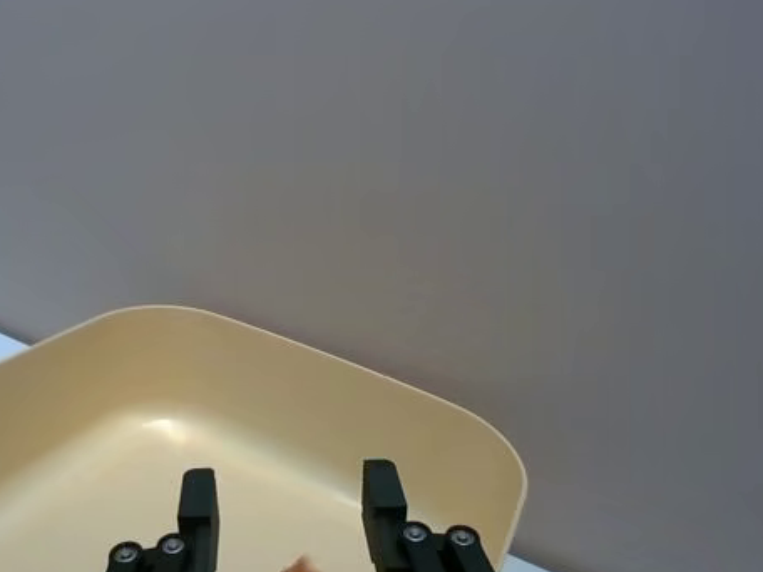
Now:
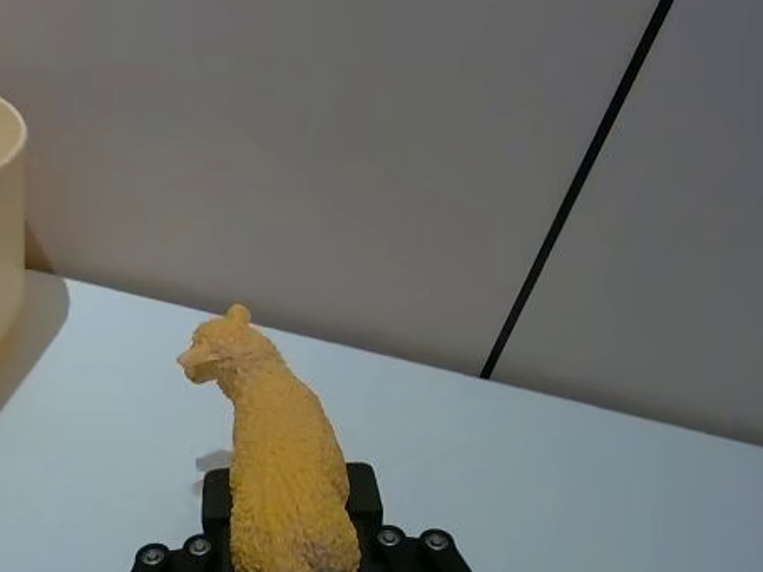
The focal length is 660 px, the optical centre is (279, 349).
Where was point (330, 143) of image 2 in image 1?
[740, 491]
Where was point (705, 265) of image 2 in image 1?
out of view
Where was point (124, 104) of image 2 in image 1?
[553, 431]
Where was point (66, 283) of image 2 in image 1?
hidden
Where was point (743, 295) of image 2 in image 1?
out of view
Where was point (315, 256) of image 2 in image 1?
out of view
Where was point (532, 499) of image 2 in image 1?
out of view
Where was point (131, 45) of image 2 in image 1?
[573, 394]
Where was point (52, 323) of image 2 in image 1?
out of view
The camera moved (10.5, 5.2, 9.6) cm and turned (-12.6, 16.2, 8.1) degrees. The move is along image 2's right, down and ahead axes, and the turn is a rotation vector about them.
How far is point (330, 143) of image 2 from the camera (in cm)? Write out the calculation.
Match in image 1: (740, 491)
Lens distortion: small
With the camera's turn undone = (740, 491) rotated by (12.6, -16.2, -8.1) degrees = (503, 290)
Disparity in x = 503 - 330 = 173 px
Pixels from centre = 503 - 279 = 224 px
Depth = (focal length × move right - pixels from centre × move ahead) / disparity = (660 × 10.5 - 224 × 9.6) / 173 = (6930 - 2150.4) / 173 = 4779.6 / 173 = 27.6 cm
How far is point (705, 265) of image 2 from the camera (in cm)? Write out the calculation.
Match in image 1: out of view, so can't triangulate
Estimated depth ≈ 27.5 cm
